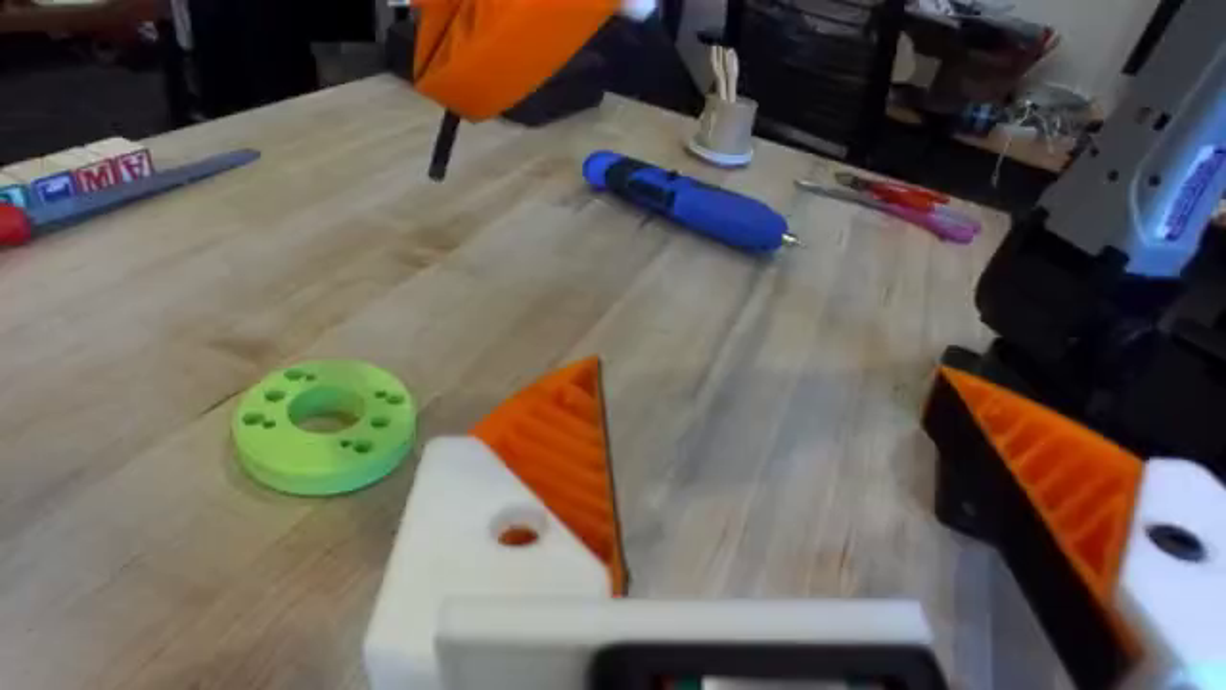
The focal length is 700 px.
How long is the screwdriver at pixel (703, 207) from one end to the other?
21.9 centimeters
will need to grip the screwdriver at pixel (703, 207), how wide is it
4.2 centimeters
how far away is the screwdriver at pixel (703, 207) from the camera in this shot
63.0 centimeters
